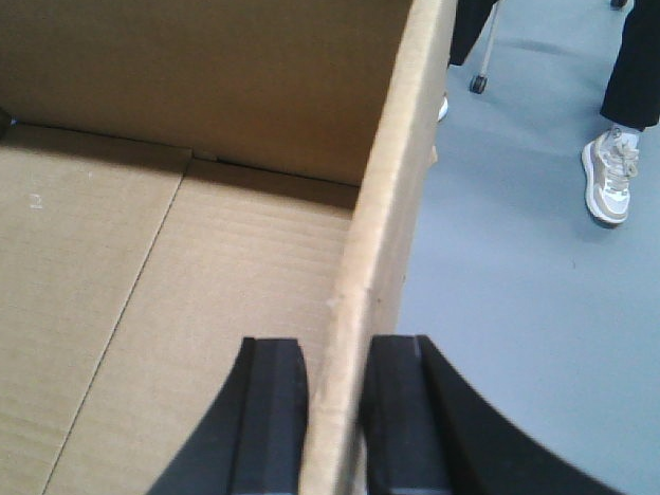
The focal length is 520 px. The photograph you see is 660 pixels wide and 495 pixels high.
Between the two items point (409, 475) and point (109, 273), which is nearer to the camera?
point (409, 475)

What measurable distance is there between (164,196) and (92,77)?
8.5cm

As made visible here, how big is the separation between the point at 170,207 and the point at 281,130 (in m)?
0.10

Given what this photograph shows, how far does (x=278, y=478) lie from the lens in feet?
0.24

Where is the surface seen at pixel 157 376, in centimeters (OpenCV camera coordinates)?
(-9.5, 7.1, 29.2)

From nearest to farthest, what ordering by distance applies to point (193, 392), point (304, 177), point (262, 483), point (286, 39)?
point (262, 483) → point (286, 39) → point (193, 392) → point (304, 177)

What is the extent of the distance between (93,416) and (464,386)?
259 millimetres

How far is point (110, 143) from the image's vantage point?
14.22 inches

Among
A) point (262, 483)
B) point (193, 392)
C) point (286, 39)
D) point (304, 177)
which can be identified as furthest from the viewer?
point (304, 177)

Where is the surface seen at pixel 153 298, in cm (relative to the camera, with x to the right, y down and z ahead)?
(-10.6, 3.1, 31.6)

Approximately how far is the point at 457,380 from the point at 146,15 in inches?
9.44

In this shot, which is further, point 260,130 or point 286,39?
point 260,130

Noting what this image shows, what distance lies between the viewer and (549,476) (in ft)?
0.22

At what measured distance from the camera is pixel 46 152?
361mm

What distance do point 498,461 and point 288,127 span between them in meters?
0.25

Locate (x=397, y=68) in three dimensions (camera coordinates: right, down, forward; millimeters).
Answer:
(18, -49, 140)

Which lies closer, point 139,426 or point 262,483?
point 262,483

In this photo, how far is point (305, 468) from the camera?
8.2 cm

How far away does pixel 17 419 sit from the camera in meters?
0.29

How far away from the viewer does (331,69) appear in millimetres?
253

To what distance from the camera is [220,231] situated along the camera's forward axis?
0.33 meters

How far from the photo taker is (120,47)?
0.28 metres

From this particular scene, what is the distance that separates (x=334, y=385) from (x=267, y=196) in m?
0.25
